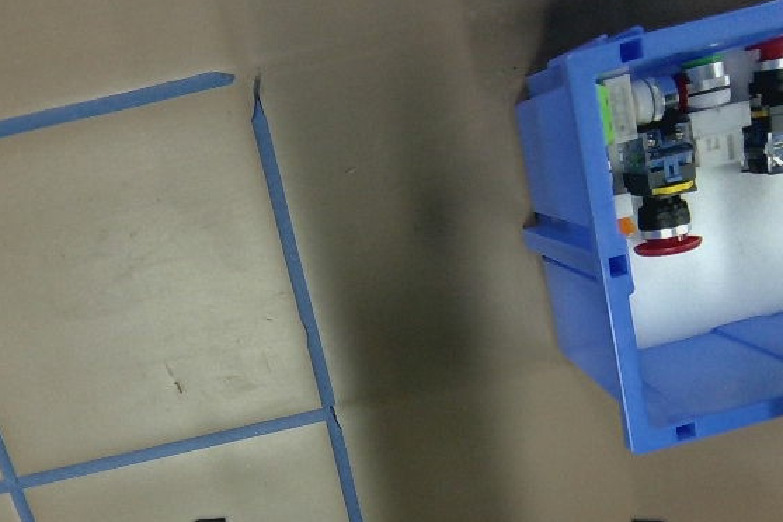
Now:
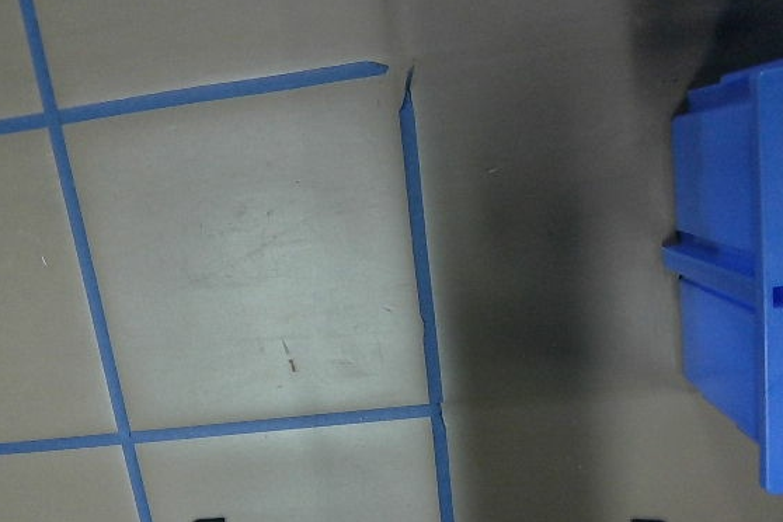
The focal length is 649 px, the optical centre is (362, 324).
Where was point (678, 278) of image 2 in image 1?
[541, 258]
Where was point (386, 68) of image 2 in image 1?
[232, 77]
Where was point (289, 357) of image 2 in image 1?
[174, 379]
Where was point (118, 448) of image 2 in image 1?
[6, 496]
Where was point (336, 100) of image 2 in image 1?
[186, 114]
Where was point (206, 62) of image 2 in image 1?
[45, 86]
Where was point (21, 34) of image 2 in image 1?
out of view
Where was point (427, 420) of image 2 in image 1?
[322, 424]
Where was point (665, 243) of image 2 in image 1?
[525, 225]
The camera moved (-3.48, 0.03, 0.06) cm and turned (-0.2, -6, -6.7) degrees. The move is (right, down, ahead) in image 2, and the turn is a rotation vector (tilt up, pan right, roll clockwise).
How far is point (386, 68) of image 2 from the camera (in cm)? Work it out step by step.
Same point in image 1: (232, 77)
Lens distortion: small
With the camera's turn undone = (232, 77) rotated by (0.2, 6, 6.7) degrees = (331, 68)
Parallax in x = 331 - 386 = -55 px
Pixels from centre = 331 - 362 = -31 px
Depth = (focal length * move right - pixels from centre * move ahead) / parallax = (649 * (-3.48) - (-31) * 0.06) / (-55) = (-2258.52 - (-1.86)) / (-55) = -2256.66 / (-55) = 41.0 cm
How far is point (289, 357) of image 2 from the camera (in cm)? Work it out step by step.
Same point in image 1: (174, 379)
Lens distortion: small
With the camera's turn undone = (174, 379) rotated by (0.2, 6, 6.7) degrees = (241, 358)
Parallax in x = 241 - 289 = -48 px
Pixels from centre = 241 - 362 = -121 px
Depth = (focal length * move right - pixels from centre * move ahead) / parallax = (649 * (-3.48) - (-121) * 0.06) / (-48) = (-2258.52 - (-7.26)) / (-48) = -2251.26 / (-48) = 46.9 cm
